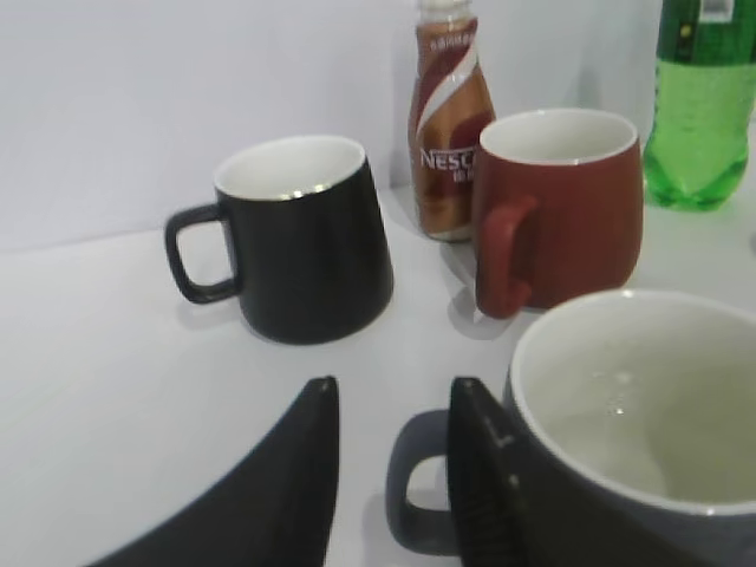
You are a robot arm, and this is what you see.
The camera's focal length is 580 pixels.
(1) Suppose this picture is shown in an ordinary, unmirrored preview. Does the handle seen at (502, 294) appear on the left or right side of the cup?
Solution: right
(2) If a pan meant to centre the handle went the right way but far too far, which edge of the view would the handle drift toward, right or left?
Solution: left
